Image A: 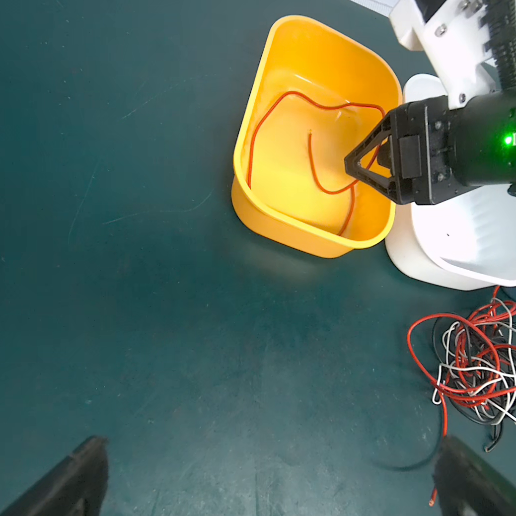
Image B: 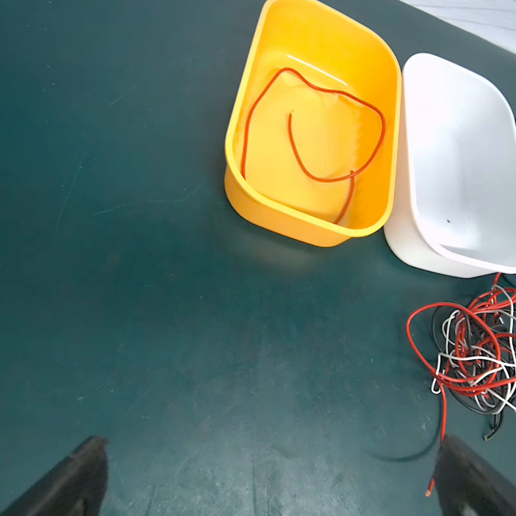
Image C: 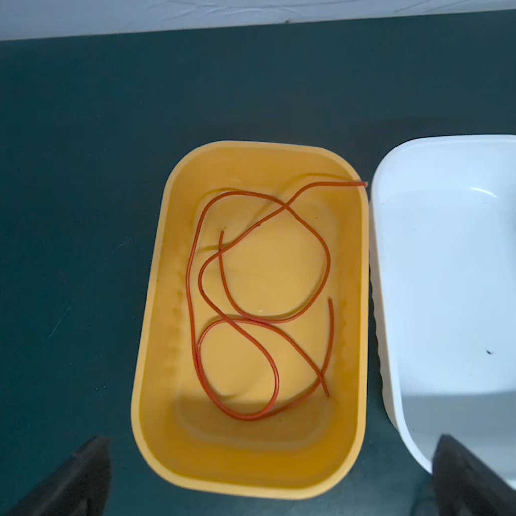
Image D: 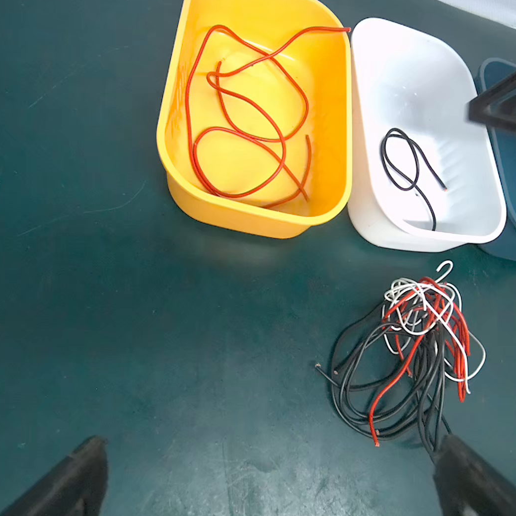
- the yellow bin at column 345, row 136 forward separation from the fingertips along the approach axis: 265 mm
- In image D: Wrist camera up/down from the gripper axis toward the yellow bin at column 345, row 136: up
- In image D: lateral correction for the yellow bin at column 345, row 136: 75 mm right
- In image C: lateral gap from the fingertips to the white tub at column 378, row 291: 86 mm right
